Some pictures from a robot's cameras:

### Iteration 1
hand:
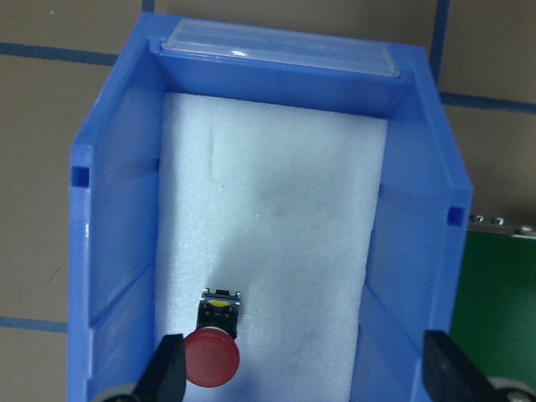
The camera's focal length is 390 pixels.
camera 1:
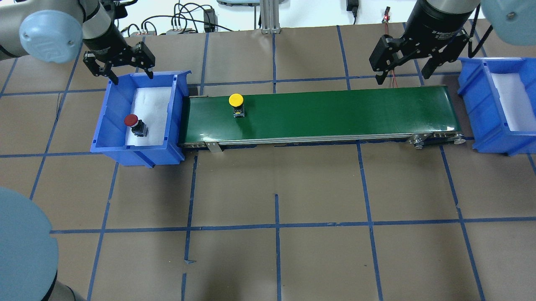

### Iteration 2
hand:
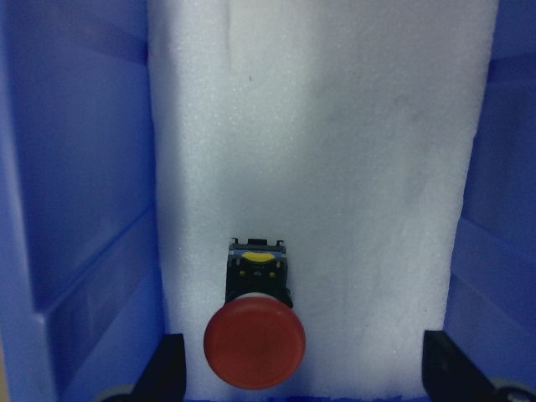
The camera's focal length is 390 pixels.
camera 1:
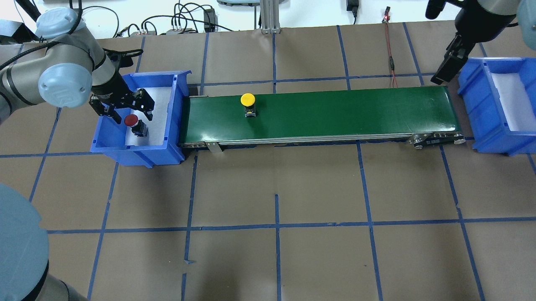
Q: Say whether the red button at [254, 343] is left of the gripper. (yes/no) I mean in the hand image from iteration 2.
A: Yes
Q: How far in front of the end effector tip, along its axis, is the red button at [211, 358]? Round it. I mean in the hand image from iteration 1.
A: About 7cm.
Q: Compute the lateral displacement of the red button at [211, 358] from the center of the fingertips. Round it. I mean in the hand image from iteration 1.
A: Approximately 5cm left.
